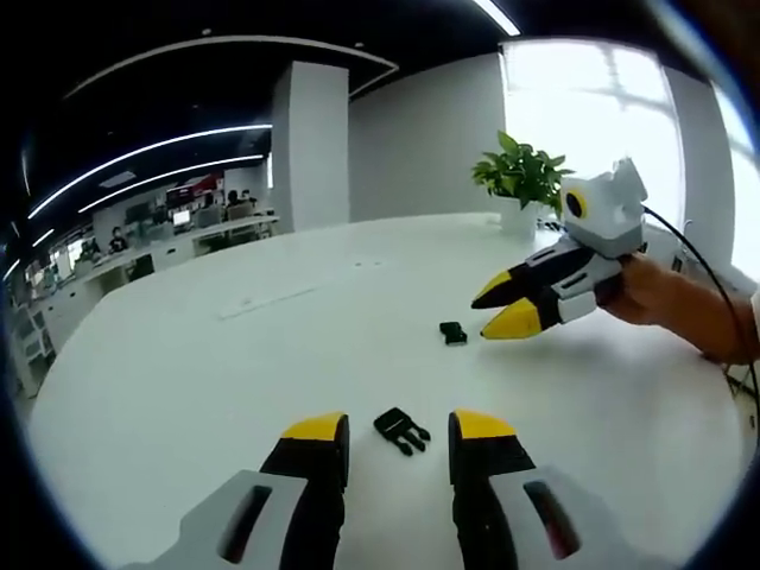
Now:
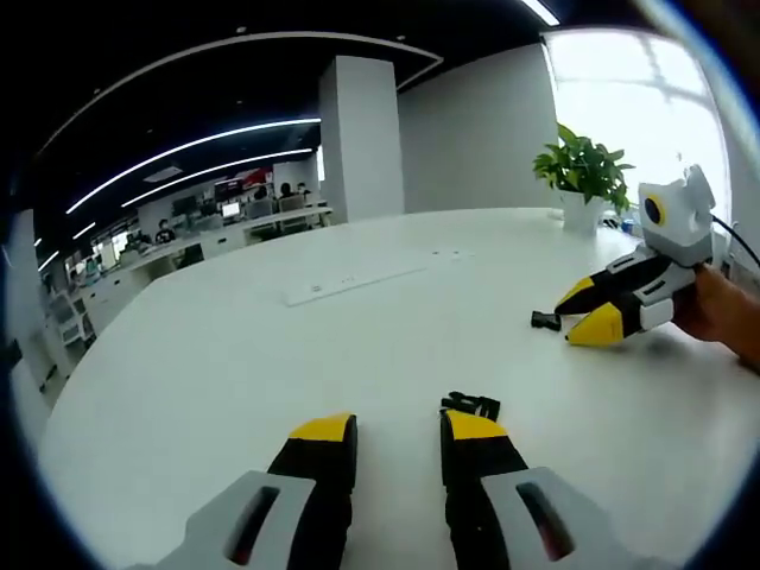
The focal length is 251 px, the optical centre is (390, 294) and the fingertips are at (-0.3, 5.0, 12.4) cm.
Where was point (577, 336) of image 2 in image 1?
[493, 332]
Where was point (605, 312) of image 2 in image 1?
[519, 307]
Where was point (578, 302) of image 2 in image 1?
[496, 296]
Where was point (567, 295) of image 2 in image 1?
[483, 289]
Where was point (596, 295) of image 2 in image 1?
[515, 288]
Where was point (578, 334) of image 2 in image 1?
[494, 329]
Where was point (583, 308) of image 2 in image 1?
[502, 301]
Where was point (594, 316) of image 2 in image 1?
[509, 311]
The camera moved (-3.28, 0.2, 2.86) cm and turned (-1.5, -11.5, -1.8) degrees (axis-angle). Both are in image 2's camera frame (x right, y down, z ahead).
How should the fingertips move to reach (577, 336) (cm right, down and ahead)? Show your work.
In image 1: (493, 332)
Lens distortion: too large to triangulate
Depth ≈ 15.0 cm
Right of the camera ≈ 14.3 cm
Down from the camera ≈ 3.2 cm
From the fingertips = (right, down, depth) - fingertips = (14.3, 3.2, 15.0) - (-0.3, 5.0, 12.4) = (14.6, -1.8, 2.6) cm
Would closing now pinch that exact spot? no
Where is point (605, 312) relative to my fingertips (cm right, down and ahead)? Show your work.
In image 1: (519, 307)
Lens distortion: too large to triangulate
Depth ≈ 13.4 cm
Right of the camera ≈ 15.9 cm
Down from the camera ≈ 1.3 cm
From the fingertips = (right, down, depth) - fingertips = (15.9, 1.3, 13.4) - (-0.3, 5.0, 12.4) = (16.2, -3.7, 1.0) cm
Would closing now pinch that exact spot? no
